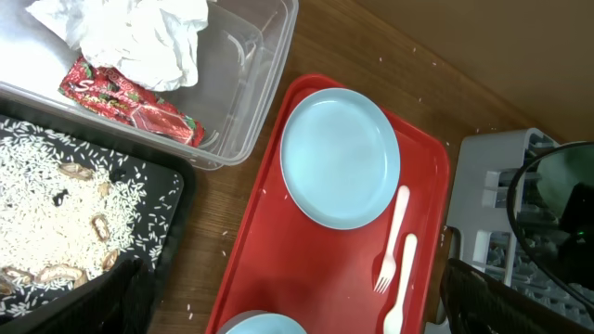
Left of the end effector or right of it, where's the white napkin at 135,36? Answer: Left
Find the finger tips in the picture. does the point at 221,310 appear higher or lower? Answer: Lower
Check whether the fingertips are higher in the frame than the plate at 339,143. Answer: No
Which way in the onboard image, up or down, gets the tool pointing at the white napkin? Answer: Up
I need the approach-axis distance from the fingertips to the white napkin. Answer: ~23.6 cm
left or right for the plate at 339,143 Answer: Right
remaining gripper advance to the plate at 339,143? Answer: ~31.2 cm
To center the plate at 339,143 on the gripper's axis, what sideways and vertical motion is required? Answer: 5.6 cm right, 7.8 cm down
